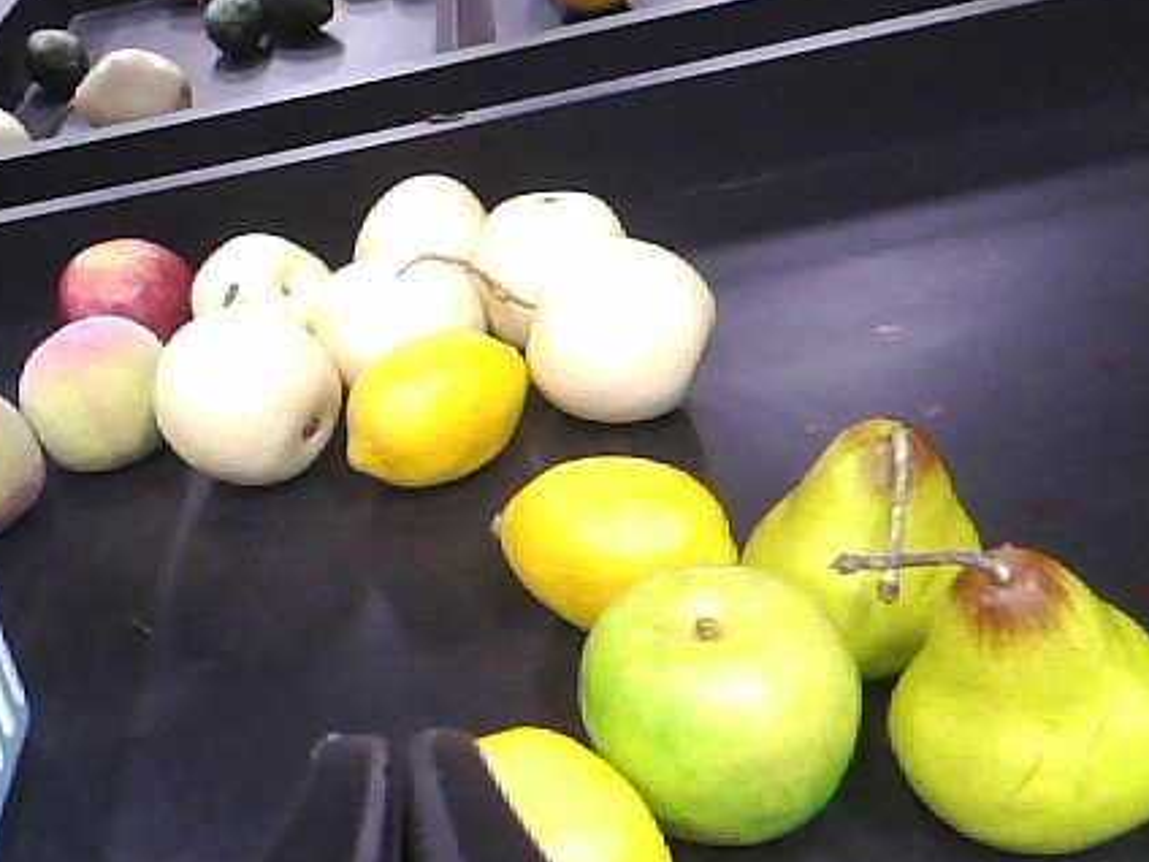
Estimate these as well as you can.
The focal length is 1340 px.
**What gripper opening do I need for the green apple near (722,684)?**
about 8.2 cm

**Need depth of the red apple near (131,277) from the camera.**
about 71.6 cm

**Give me the range from the camera to the lemon near (575,806).**
about 36.4 cm

**From the camera, how far is the green apple near (722,684)?**
about 36.9 cm

